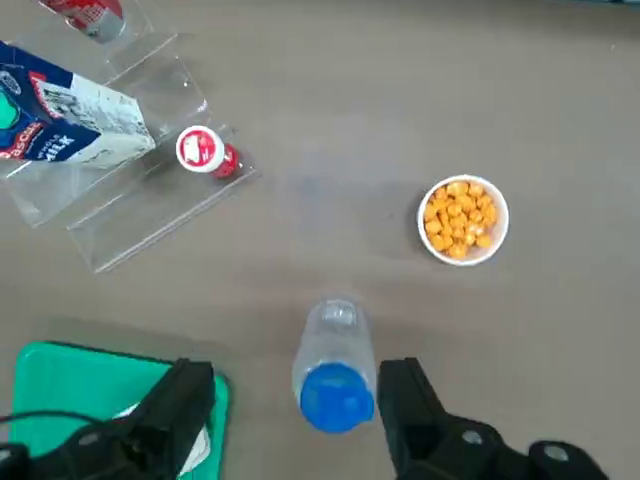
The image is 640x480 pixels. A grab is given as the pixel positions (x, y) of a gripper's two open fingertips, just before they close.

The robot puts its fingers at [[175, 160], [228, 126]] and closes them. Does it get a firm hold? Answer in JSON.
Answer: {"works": true}

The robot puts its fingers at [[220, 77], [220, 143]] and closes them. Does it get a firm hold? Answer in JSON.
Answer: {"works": false, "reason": "finger_hits_object"}

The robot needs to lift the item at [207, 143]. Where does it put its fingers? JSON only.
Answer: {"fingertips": [[197, 180], [219, 125]]}

